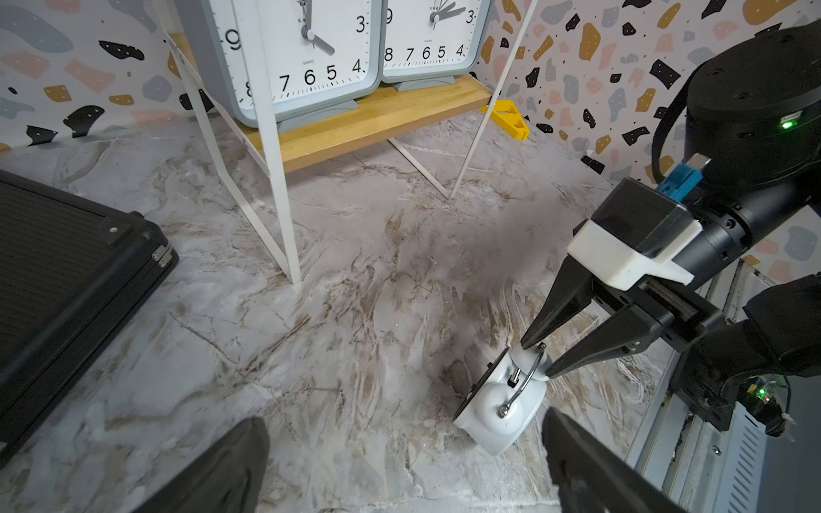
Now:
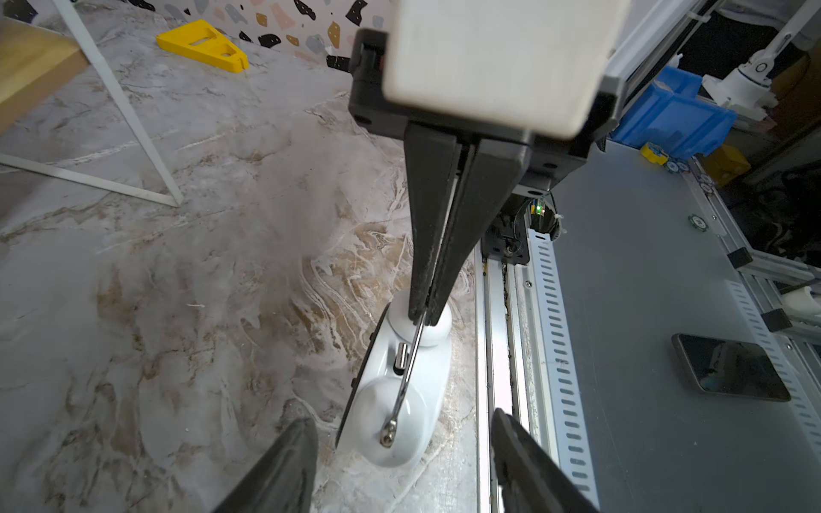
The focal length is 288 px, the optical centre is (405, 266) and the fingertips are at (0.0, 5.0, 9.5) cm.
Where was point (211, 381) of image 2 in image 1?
[420, 309]
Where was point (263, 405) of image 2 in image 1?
[441, 349]
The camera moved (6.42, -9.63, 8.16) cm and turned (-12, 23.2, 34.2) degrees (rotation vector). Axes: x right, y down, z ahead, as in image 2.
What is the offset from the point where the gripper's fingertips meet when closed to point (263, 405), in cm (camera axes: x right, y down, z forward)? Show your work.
Same point in image 1: (441, 349)
Lens distortion: small
With the camera's turn undone = (441, 349) rotated by (12, -23.2, -34.2) degrees = (352, 290)
Shift in y = 290 - 405 = -115 px
Pixels from centre = 290 - 266 = 24 px
Depth = (focal length · move down - pixels from centre · move ahead) / shift = (288 · (-9.63) - 24 · 8.16) / (-115) = (-2773.44 - 195.84) / (-115) = -2969.28 / (-115) = 25.8 cm
Right of the camera ≈ -12.8 cm
Down from the camera ≈ 11.6 cm
From the fingertips = (right, down, depth) - fingertips = (-12.8, 11.6, 25.8) - (0.0, 5.0, 9.5) = (-12.8, 6.6, 16.3) cm
Between the fingers? no
